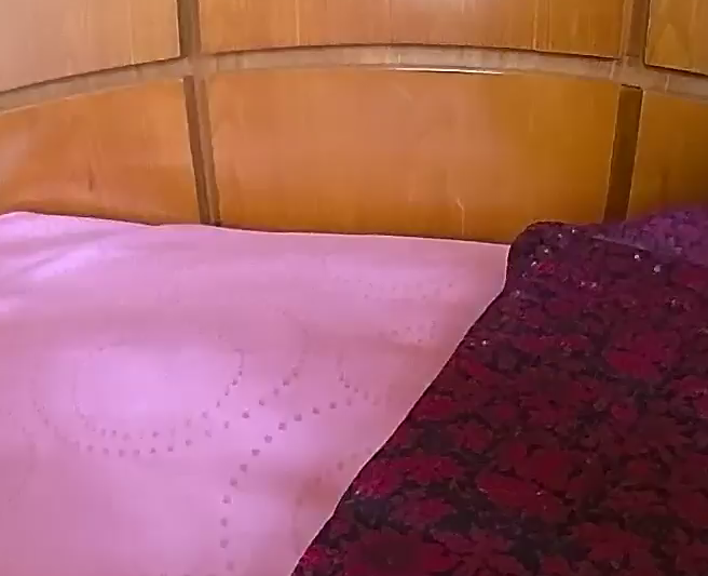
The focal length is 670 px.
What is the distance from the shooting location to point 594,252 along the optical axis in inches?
16.70

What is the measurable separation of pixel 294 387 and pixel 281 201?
1.222 ft

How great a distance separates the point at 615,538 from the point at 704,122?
18.50 inches

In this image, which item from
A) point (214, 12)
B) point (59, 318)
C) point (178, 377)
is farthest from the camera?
point (214, 12)

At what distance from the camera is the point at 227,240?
0.60 m

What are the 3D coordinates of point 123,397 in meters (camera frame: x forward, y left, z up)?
(0.371, 0.136, -0.058)

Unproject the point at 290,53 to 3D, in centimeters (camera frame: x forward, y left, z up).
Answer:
(62.2, 6.5, 23.0)

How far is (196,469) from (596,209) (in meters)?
0.47

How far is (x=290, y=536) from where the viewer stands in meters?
0.27

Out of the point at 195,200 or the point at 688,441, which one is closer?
the point at 688,441

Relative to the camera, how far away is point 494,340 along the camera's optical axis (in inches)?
13.47

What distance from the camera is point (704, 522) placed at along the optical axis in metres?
0.22

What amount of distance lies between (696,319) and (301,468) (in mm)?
235

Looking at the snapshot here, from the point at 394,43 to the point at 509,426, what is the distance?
431 mm

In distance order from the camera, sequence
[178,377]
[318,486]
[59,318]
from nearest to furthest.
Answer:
1. [318,486]
2. [178,377]
3. [59,318]

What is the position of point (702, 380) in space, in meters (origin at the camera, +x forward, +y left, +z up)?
(0.295, -0.171, -0.040)

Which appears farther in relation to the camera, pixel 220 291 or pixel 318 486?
pixel 220 291

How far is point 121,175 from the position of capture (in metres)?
0.73

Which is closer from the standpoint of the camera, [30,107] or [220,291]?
[220,291]

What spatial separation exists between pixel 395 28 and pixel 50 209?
463 mm

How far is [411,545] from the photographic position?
22.5 cm

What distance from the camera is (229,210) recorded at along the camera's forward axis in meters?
0.72

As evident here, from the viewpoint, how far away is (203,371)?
388 millimetres
